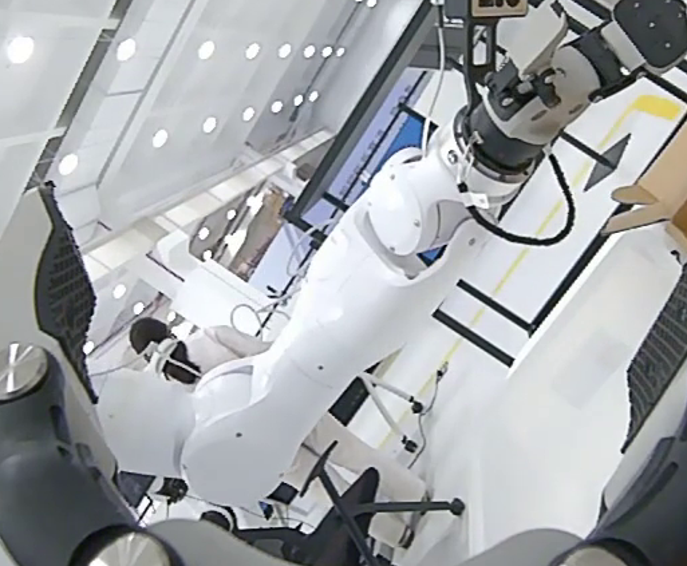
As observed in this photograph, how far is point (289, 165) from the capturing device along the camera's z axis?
5587 mm

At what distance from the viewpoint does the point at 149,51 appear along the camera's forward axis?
15.517 feet

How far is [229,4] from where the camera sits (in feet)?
16.50

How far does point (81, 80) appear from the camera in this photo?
4.47 meters

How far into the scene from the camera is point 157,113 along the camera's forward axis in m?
5.34

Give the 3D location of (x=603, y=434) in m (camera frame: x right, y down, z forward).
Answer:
(0.178, 0.101, 0.453)

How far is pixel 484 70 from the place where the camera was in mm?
460

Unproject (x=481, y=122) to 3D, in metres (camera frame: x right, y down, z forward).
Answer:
(0.100, -0.117, 0.448)

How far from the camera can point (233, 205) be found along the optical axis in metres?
5.60

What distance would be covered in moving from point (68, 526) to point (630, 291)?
40.6 centimetres

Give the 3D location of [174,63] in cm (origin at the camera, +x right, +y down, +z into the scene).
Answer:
(-134.9, -176.3, 506.1)

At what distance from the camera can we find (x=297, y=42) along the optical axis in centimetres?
539.9

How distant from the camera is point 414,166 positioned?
0.52 meters
